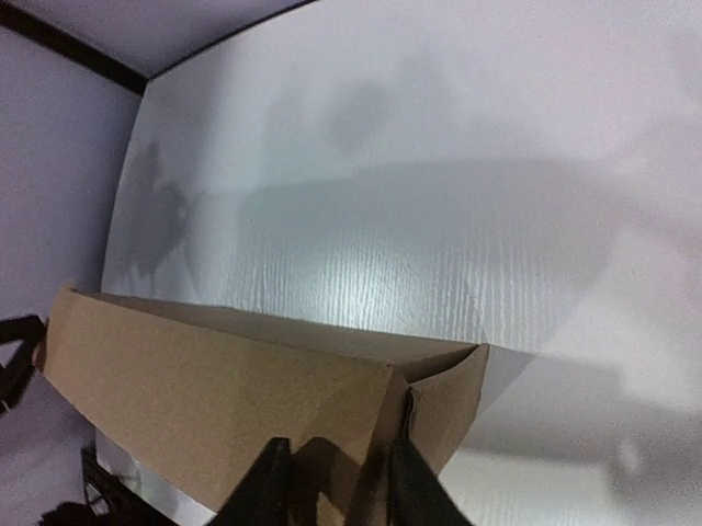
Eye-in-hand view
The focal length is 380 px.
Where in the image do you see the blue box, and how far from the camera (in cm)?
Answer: No blue box in this image.
